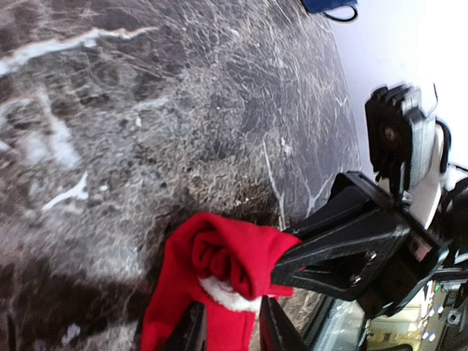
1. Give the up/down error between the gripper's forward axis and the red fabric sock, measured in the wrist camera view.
up 0.018 meters
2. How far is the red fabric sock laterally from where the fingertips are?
left 0.008 meters
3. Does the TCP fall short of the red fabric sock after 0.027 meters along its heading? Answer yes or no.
no
